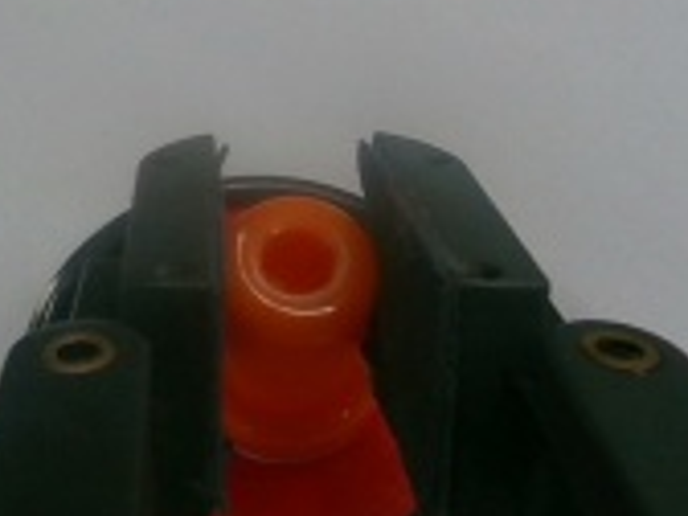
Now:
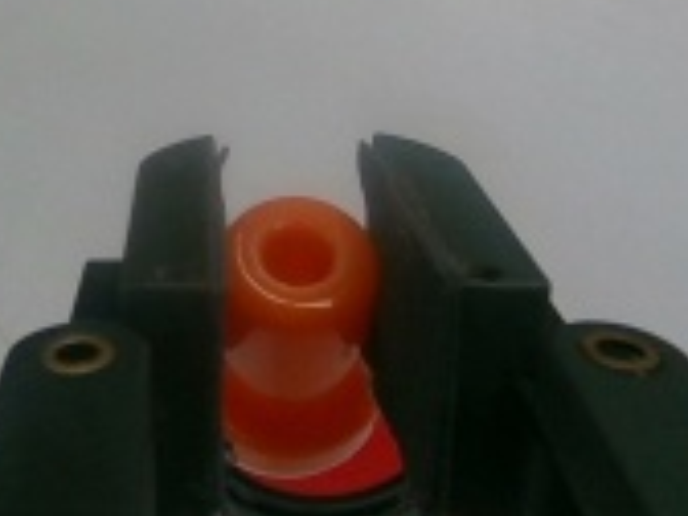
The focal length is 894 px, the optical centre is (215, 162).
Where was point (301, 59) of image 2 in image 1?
out of view
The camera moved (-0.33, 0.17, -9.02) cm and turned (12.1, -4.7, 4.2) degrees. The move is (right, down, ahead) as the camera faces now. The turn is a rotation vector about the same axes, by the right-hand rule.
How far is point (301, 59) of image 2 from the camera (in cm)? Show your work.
Match in image 1: out of view, so can't triangulate
Depth by eye ≈ 34.0 cm
